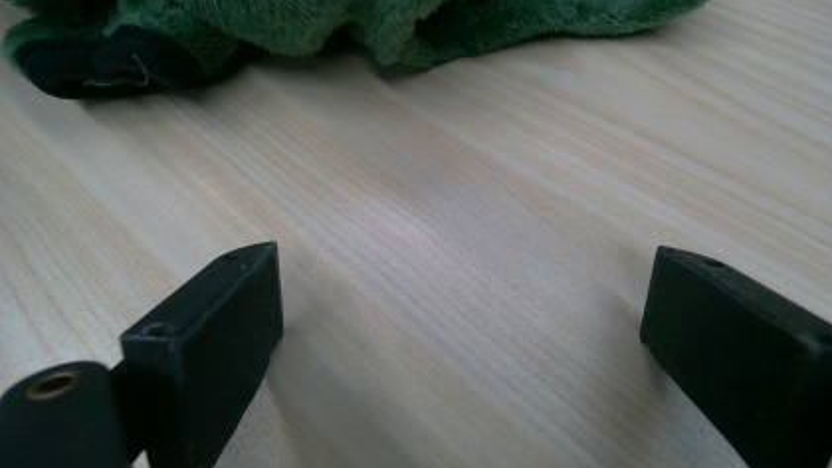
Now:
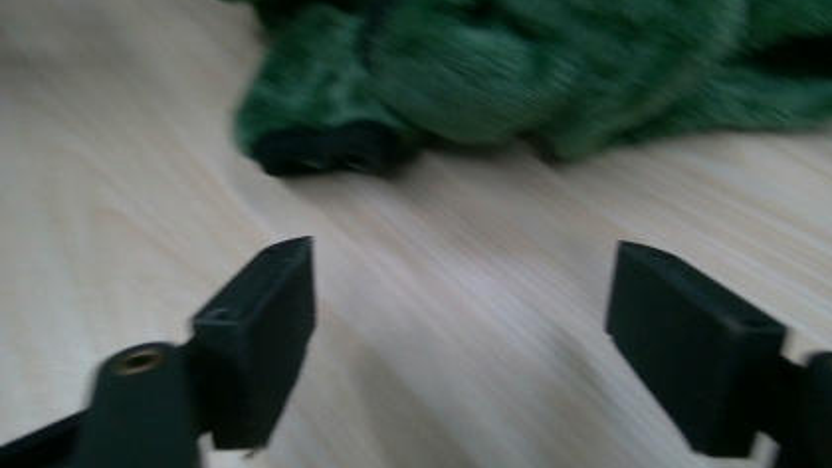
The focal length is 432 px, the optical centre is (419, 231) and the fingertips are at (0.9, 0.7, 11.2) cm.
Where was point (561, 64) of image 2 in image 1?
out of view
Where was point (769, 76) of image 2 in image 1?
out of view
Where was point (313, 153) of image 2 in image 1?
[90, 70]
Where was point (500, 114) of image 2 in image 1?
[295, 9]
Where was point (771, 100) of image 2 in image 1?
[602, 2]
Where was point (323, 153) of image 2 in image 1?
[99, 70]
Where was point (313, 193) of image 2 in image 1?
[120, 122]
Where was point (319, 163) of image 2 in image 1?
[105, 82]
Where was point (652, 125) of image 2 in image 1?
[488, 32]
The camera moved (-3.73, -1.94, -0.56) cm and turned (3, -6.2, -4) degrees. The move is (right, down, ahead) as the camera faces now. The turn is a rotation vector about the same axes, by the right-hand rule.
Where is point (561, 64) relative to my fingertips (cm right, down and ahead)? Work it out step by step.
Same point in image 1: out of view, so can't triangulate
Depth: about 12.0 cm
Right of the camera = (x - centre x) * depth / focal length = (561 - 419) * 12.0 / 432 = 3.9 cm
Down from the camera = (y - centre y) * depth / focal length = (64 - 231) * 12.0 / 432 = -4.6 cm
Offset = (right, down, depth) - fingertips = (3.9, -4.6, 12.0) - (0.9, 0.7, 11.2) = (3.0, -5.3, 0.8) cm
Between the fingers? no
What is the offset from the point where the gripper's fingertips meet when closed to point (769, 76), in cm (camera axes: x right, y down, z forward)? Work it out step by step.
Same point in image 1: out of view, so can't triangulate
Depth: about 14.8 cm
Right of the camera = (x - centre x) * depth / focal length = (769 - 419) * 14.8 / 432 = 12.0 cm
Down from the camera = (y - centre y) * depth / focal length = (76 - 231) * 14.8 / 432 = -5.3 cm
Offset = (right, down, depth) - fingertips = (12.0, -5.3, 14.8) - (0.9, 0.7, 11.2) = (11.1, -6.0, 3.6) cm
Between the fingers? no
